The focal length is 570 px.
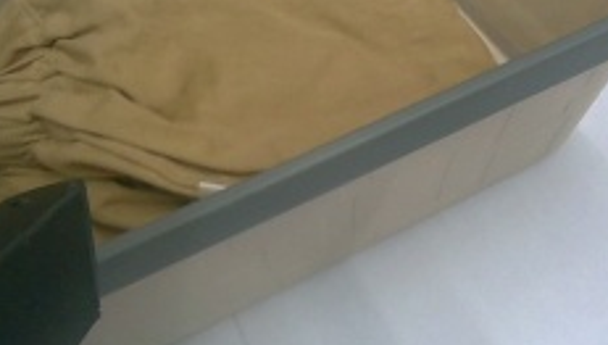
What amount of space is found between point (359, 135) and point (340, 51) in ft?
0.375

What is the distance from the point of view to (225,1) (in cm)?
23.9

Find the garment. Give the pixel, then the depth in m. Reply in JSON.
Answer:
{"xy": [214, 61], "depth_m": 0.228}

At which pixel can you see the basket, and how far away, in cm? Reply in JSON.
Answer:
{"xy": [396, 146], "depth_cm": 14.2}

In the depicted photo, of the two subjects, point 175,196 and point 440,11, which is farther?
point 440,11

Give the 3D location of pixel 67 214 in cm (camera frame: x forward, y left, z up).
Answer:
(8.2, 3.3, -0.6)

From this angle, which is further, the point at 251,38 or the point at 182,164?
the point at 251,38

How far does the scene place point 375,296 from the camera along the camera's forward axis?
8.13 inches

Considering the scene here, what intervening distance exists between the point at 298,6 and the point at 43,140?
0.120 metres

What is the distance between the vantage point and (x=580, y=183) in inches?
8.86

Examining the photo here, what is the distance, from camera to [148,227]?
0.417 feet

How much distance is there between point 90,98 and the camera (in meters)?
0.203

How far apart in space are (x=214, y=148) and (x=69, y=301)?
0.415 feet

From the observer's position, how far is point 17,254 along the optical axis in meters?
0.070

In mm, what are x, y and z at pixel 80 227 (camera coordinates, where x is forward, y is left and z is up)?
(85, 33, -8)

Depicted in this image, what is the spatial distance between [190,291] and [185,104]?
7.6 centimetres

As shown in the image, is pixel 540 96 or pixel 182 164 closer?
pixel 540 96

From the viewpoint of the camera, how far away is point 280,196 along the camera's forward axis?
135 mm

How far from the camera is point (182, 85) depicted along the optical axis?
0.215 m
